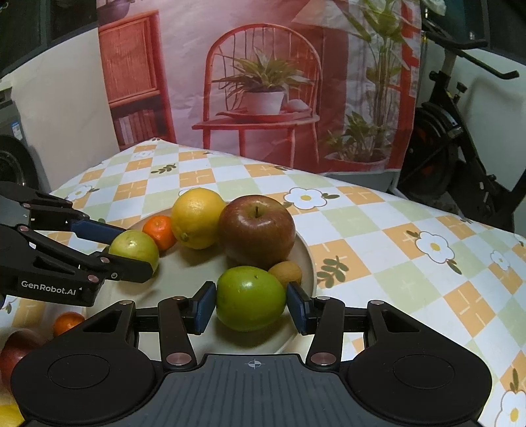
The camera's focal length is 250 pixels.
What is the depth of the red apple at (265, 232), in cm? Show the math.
Actual size ≈ 6.3 cm
Edges: (218, 223), (294, 239)
Size in the image = √((294 - 218)² + (239 - 223)²) = 78 px
Depth = focal length · actual size / size in the image = 250 · 6.3 / 78 = 20.2 cm
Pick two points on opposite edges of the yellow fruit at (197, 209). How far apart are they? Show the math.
Actual size ≈ 5.7 cm
Edges: (189, 247), (203, 188)
Size in the image = √((203 - 189)² + (247 - 188)²) = 61 px
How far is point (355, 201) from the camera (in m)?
0.312
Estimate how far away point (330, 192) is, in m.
0.329
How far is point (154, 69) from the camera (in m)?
0.610
